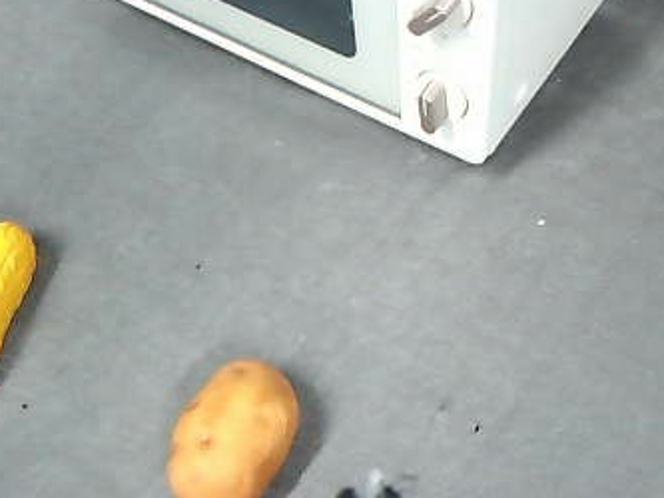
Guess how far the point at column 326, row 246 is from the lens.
approximately 60.5 centimetres
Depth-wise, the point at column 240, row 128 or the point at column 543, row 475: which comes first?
the point at column 543, row 475
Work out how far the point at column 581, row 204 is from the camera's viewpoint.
approximately 60.5 centimetres
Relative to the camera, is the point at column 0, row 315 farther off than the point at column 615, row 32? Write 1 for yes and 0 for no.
0
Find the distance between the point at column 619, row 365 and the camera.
approximately 53.9 centimetres
